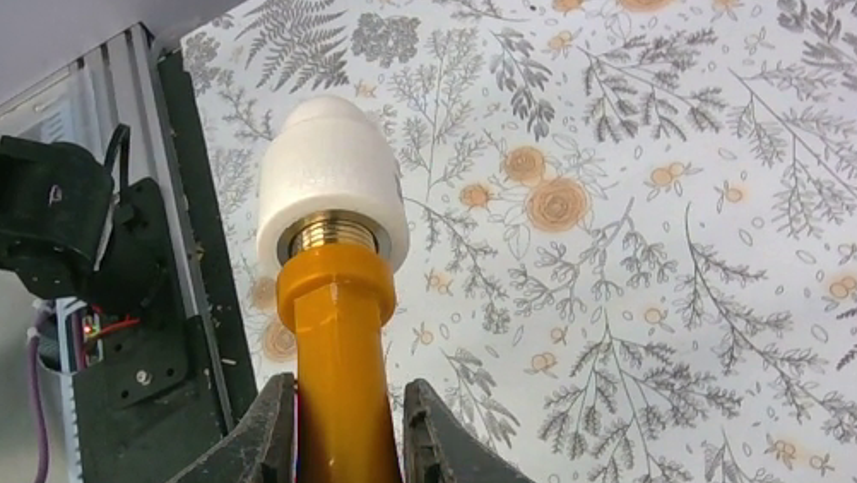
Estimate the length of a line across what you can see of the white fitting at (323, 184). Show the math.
True size ~ 3.4 cm
Edge pixels: (260, 186), (399, 182)
Size in the image = sqrt((399 - 260)**2 + (186 - 182)**2) = 139 px
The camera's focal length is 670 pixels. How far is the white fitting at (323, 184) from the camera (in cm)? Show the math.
Distance from the camera = focal length * true size / size in the image = 670 * 3.4 / 139 = 16.4 cm
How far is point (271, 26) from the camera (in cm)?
60.3
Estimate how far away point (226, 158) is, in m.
0.558
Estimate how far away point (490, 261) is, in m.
0.435
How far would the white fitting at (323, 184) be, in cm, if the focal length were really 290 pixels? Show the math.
Distance from the camera = focal length * true size / size in the image = 290 * 3.4 / 139 = 7.1 cm
